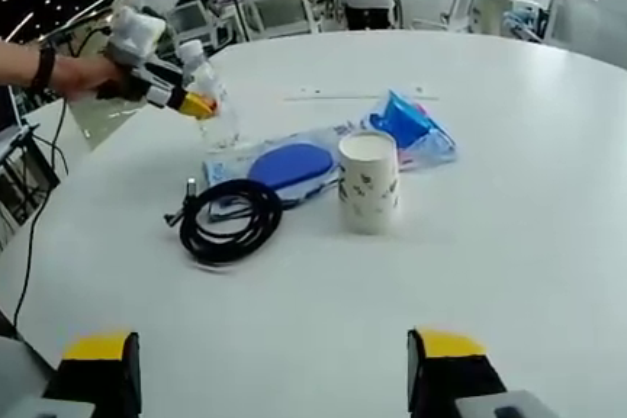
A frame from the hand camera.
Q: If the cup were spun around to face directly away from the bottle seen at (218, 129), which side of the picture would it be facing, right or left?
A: right
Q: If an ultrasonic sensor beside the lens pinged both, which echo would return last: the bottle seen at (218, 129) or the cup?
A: the bottle
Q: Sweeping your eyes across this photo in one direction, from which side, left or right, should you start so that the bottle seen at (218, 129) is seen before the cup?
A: left
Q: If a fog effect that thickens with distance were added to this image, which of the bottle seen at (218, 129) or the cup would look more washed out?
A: the bottle
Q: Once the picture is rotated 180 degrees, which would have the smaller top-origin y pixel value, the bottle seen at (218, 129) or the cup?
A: the cup
